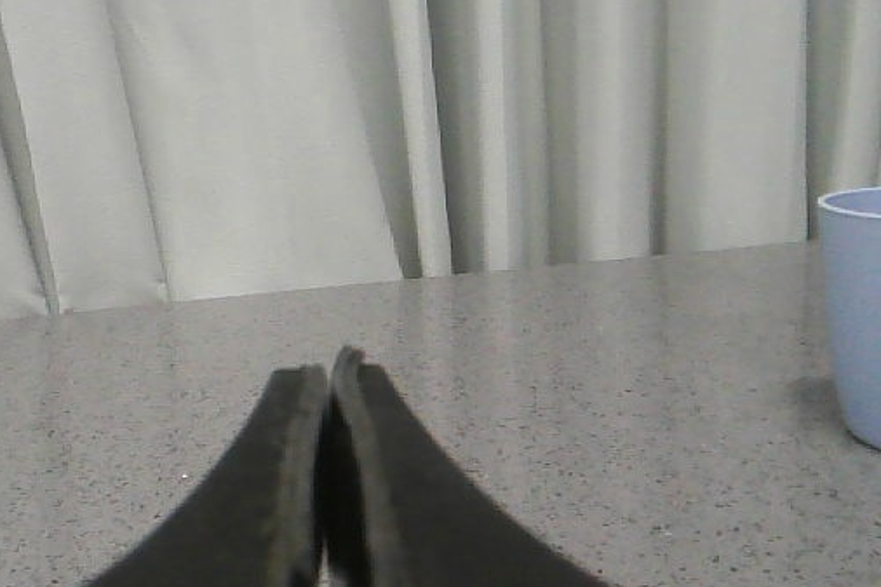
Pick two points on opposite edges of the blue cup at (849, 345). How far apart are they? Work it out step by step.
True size ≈ 10.8 cm
Opposite edges: (849, 190), (849, 431)
Size in pixels = 431 − 190 = 241 px
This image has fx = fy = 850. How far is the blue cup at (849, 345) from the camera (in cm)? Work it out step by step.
Depth = focal length × true size ÷ size in pixels = 850 × 10.8 ÷ 241 = 38.1 cm
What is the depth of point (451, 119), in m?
0.730
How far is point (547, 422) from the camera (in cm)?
42.4
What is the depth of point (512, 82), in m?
0.710
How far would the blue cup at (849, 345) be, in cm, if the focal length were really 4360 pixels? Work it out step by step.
Depth = focal length × true size ÷ size in pixels = 4360 × 10.8 ÷ 241 = 195.4 cm
